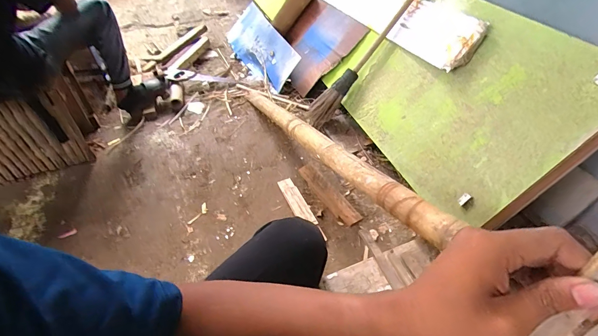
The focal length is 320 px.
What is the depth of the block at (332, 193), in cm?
114.3
